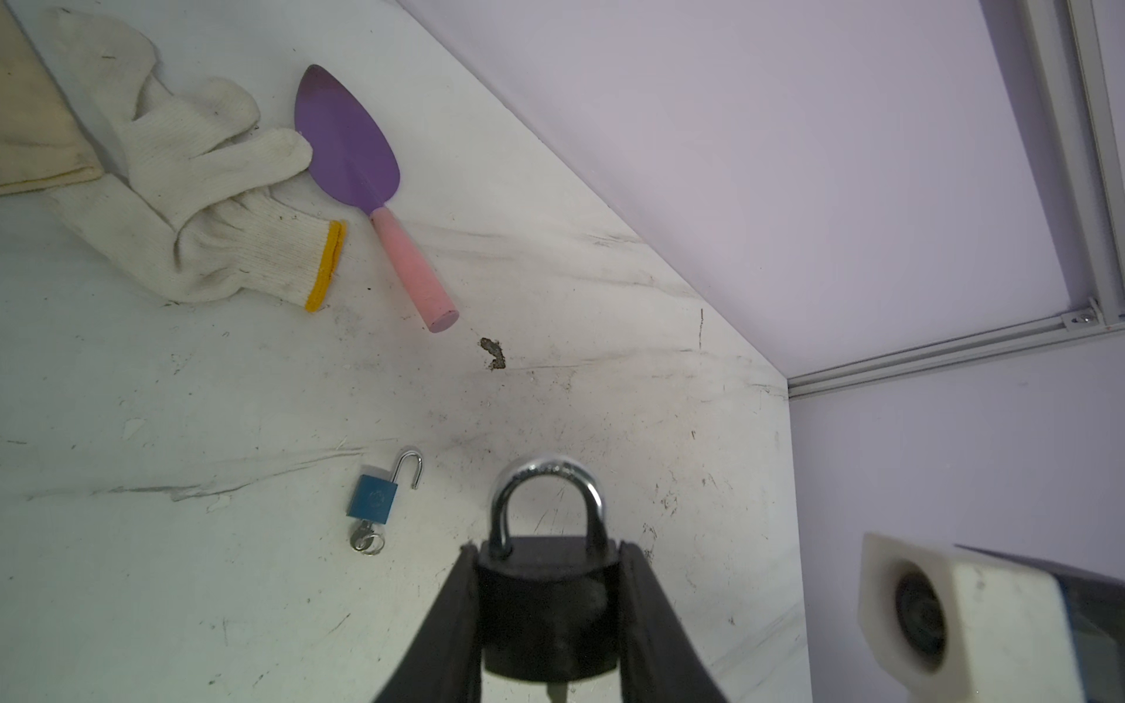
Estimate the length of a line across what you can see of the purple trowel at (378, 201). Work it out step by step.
Real size ≈ 20.1 cm
Endpoints: (299, 84), (458, 317)
Apparent size = √((458 - 299)² + (317 - 84)²) = 282 px
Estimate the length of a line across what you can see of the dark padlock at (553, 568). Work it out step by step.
Real size ≈ 3.0 cm
Endpoints: (477, 568), (617, 568)
Apparent size = 617 - 477 = 140 px
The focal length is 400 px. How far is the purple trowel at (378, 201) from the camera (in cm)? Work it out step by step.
Depth = focal length × real size / apparent size = 400 × 20.1 / 282 = 28.5 cm
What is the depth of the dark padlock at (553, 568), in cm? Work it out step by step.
Depth = focal length × real size / apparent size = 400 × 3.0 / 140 = 8.6 cm
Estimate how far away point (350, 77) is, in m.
0.343
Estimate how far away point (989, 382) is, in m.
0.574
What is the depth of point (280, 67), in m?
0.306
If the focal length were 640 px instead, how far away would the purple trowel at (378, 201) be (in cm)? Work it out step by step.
Depth = focal length × real size / apparent size = 640 × 20.1 / 282 = 45.6 cm
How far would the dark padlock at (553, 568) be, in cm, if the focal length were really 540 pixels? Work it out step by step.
Depth = focal length × real size / apparent size = 540 × 3.0 / 140 = 11.6 cm
